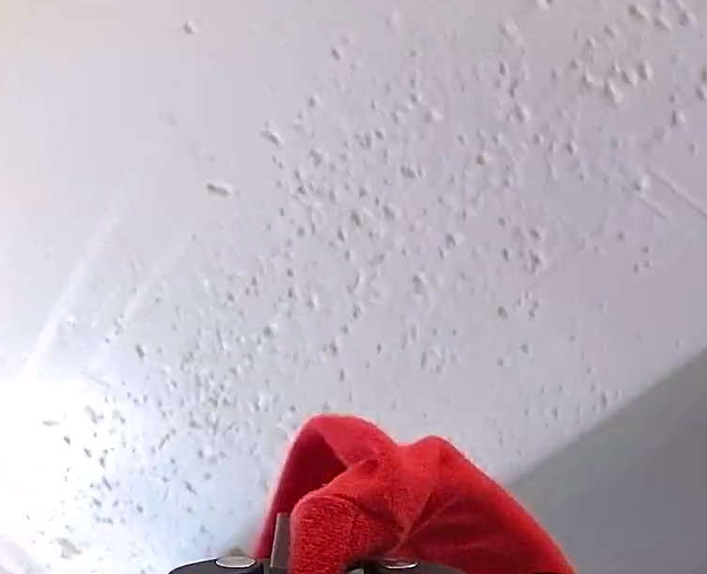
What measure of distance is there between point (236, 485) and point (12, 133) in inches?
27.81

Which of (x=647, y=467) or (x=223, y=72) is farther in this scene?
(x=223, y=72)

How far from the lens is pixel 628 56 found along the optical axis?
69.2 centimetres

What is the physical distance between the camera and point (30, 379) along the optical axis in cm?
125.5

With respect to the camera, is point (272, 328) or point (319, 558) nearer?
point (319, 558)

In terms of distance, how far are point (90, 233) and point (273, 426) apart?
16.69 inches

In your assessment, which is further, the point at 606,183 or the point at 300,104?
the point at 300,104

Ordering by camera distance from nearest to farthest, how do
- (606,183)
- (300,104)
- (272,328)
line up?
(606,183) → (300,104) → (272,328)

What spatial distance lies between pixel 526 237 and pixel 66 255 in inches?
29.11

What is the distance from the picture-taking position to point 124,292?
1.08 meters

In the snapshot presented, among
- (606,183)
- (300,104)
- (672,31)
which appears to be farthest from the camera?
(300,104)

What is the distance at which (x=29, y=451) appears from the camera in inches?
52.97

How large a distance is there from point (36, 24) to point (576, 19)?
31.02 inches

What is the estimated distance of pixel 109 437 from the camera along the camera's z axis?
1214 mm

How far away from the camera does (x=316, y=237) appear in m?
0.91

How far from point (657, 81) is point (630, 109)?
0.149ft

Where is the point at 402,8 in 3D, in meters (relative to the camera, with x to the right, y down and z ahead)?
(0.057, -0.324, 0.772)

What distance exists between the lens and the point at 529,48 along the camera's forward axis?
28.83 inches

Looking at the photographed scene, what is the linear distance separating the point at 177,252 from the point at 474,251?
43.7 cm

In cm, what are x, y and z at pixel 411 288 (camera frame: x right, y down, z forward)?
(7.3, 0.2, 88.6)

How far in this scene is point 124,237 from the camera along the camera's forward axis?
40.93 inches

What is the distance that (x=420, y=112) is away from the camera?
0.81m

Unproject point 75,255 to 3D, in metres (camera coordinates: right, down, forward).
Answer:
(-0.453, -0.059, 1.095)
